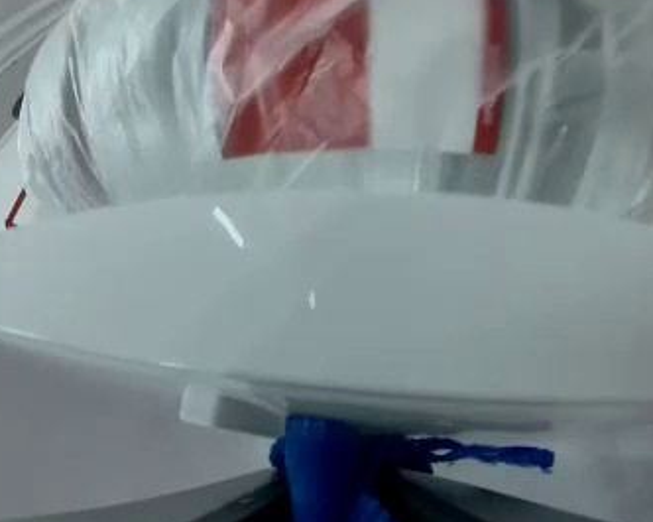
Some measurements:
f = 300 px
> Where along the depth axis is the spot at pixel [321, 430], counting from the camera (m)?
0.084
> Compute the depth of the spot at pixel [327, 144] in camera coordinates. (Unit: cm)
10.4
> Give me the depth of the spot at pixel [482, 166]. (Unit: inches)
3.7
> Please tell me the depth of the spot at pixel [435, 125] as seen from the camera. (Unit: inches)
3.7
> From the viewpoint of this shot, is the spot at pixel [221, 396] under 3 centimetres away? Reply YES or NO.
NO
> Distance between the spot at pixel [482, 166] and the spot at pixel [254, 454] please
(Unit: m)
0.211
